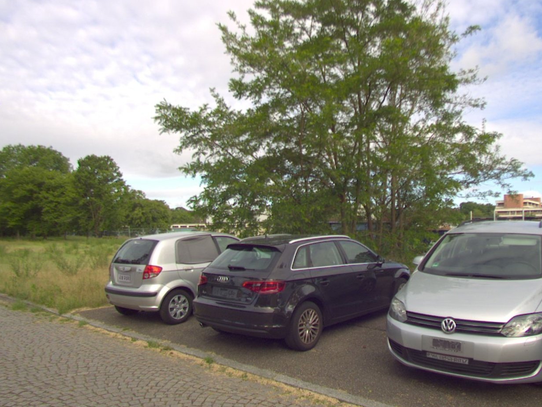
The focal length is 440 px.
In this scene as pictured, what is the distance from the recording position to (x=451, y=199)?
47.9 ft

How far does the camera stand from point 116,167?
61094 mm

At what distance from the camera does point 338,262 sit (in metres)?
6.25

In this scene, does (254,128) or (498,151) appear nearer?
(254,128)

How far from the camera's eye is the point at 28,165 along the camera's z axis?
81.9 metres

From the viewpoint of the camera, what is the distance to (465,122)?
52.8 ft

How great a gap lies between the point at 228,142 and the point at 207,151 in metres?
1.18

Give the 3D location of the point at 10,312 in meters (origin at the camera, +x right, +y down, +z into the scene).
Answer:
(-5.10, 2.09, 8.99)

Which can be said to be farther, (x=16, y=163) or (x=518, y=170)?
(x=16, y=163)

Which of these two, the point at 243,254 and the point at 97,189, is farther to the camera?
the point at 97,189

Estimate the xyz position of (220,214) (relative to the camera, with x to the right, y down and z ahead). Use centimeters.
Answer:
(-142, 30, 1266)

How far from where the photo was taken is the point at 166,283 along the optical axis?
7.21 meters

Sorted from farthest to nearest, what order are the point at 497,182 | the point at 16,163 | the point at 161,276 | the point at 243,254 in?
the point at 16,163 → the point at 497,182 → the point at 161,276 → the point at 243,254

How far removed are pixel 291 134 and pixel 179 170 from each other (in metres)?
3.20

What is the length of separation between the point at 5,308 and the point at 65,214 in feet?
181

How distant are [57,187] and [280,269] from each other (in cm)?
6933

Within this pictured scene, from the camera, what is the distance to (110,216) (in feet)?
193

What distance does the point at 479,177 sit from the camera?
1647 cm

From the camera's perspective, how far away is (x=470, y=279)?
4.38 metres

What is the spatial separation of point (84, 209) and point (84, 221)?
364cm

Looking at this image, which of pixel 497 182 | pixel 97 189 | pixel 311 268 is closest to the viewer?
pixel 311 268

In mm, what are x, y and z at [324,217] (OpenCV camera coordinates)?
(1507, 380, 12227)

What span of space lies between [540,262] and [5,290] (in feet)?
39.1
